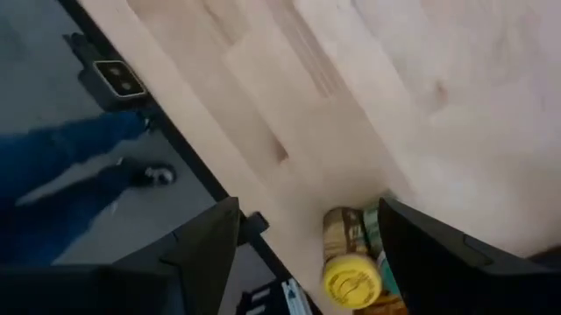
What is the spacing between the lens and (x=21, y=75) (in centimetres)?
123.0

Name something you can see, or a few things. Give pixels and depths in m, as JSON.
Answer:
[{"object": "yellow-lidded jar", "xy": [349, 278], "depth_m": 0.237}]

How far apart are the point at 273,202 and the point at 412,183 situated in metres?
0.16

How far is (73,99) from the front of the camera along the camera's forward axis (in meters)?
1.23

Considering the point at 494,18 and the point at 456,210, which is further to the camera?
the point at 456,210

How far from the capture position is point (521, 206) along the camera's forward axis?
303 mm

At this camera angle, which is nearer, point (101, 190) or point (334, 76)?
point (334, 76)

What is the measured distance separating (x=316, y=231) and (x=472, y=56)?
246 millimetres

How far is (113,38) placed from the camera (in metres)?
0.31

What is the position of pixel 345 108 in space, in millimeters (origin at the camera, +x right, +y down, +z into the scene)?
(67, -55, 299)

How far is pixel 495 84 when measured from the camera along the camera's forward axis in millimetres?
272

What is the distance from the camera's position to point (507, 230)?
0.31 m

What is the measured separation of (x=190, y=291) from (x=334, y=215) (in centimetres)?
27.0

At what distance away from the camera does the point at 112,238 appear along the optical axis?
1.46 meters

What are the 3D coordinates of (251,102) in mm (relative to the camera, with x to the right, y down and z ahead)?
(-34, -62, 311)

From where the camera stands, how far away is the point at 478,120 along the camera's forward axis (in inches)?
11.19

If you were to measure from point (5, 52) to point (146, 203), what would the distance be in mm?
866

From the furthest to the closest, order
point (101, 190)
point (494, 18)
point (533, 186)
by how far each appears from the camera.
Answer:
point (101, 190) → point (533, 186) → point (494, 18)
